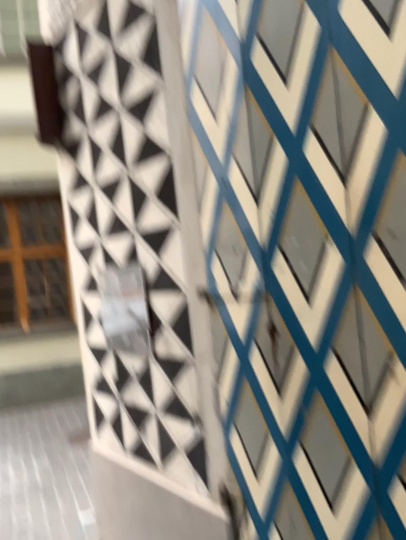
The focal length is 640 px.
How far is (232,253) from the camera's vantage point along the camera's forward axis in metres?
2.12

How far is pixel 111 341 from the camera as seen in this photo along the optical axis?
3.08 m

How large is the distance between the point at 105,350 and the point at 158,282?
0.69 meters

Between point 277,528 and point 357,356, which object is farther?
point 277,528

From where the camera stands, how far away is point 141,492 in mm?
2932

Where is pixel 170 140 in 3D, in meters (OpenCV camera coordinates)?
(-0.12, -0.48, 2.43)

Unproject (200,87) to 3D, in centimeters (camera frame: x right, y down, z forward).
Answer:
(-1, -62, 220)

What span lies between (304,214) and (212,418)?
3.06 ft

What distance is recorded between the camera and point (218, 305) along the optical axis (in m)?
2.24

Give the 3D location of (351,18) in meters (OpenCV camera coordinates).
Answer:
(0.35, -0.60, 1.56)

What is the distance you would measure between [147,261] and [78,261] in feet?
2.55

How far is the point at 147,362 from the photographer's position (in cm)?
281

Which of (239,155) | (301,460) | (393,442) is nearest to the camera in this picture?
(393,442)

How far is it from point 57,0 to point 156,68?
1.21m

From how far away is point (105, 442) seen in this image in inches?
127

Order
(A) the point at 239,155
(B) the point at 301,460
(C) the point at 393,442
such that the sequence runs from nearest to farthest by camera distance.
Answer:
(C) the point at 393,442 < (B) the point at 301,460 < (A) the point at 239,155

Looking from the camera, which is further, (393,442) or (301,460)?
(301,460)

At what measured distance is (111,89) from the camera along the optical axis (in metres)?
2.85

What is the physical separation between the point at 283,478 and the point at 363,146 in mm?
1046

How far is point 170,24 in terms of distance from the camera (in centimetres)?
234

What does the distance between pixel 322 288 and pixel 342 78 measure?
542mm

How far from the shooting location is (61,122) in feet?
11.4

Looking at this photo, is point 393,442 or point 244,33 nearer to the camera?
point 393,442
